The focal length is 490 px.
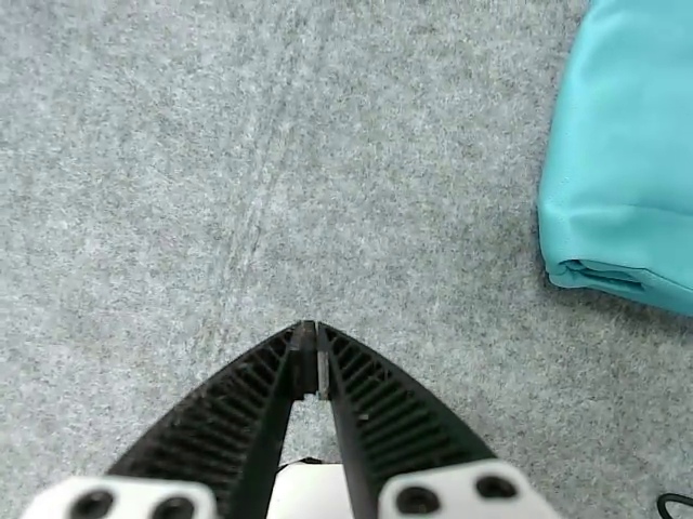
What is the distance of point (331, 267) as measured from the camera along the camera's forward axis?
24.3 cm

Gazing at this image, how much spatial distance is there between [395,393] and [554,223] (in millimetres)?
157

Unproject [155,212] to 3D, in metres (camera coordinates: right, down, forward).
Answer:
(-0.090, -0.022, 0.246)

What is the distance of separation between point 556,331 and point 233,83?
0.647 feet

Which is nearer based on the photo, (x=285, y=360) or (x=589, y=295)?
(x=285, y=360)

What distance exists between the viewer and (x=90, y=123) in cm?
24.5

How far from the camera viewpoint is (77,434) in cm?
25.6

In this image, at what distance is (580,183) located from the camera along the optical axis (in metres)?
0.227

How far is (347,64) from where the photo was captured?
236 mm

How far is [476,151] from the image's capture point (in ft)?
0.770

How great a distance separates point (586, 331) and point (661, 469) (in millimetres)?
80

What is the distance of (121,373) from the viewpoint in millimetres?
253

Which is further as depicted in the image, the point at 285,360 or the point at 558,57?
the point at 558,57

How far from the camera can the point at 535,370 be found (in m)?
0.240

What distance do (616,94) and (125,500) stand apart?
249 mm

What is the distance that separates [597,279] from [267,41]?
0.191 m

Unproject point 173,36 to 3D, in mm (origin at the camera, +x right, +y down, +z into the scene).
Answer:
(-79, -107, 241)

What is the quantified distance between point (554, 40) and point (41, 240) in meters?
0.269

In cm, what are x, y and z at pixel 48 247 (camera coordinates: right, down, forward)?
(-14.6, -0.5, 25.0)

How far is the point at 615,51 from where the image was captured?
22.5cm

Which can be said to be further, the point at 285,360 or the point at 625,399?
the point at 625,399
